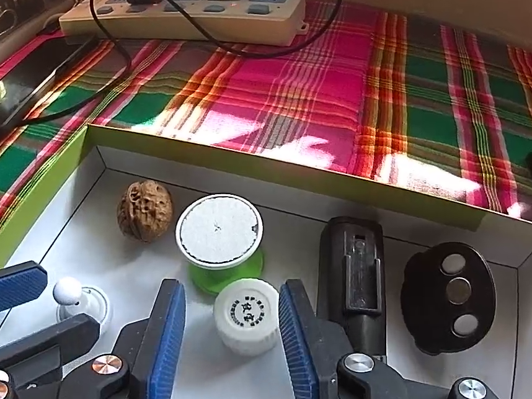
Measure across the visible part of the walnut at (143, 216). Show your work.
Real span ≈ 2.9 cm
Endpoints: (137, 241), (154, 180)
Apparent span = √((154 - 137)² + (241 - 180)²) = 63 px
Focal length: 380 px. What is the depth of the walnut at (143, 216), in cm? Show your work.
Depth = focal length × real span / apparent span = 380 × 2.9 / 63 = 17.5 cm
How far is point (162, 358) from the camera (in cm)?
8.1
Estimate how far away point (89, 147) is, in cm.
20.1
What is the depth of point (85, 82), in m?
0.30
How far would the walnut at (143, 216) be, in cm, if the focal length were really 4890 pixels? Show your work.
Depth = focal length × real span / apparent span = 4890 × 2.9 / 63 = 225.1 cm
